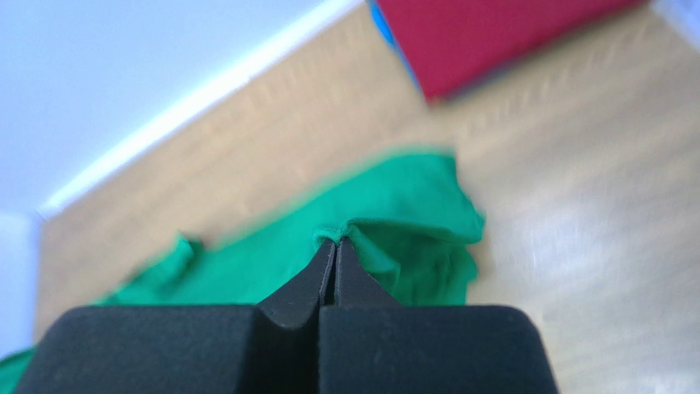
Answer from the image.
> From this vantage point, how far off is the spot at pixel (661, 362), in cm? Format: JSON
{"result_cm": 29.1}
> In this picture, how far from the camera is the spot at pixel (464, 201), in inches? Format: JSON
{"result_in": 15.4}
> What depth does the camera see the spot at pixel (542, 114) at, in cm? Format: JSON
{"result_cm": 38.7}
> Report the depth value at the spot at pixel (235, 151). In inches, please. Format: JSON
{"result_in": 22.8}
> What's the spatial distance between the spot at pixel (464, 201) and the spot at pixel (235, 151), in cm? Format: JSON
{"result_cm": 37.1}
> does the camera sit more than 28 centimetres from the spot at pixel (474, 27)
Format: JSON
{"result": true}
